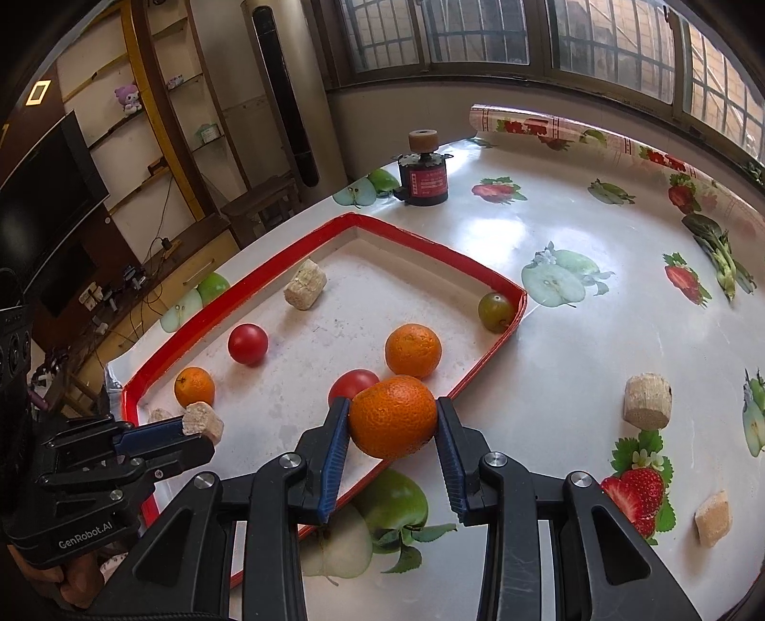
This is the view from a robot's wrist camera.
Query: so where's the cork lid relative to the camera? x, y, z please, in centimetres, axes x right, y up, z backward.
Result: (3.7, 20.8, -27.7)
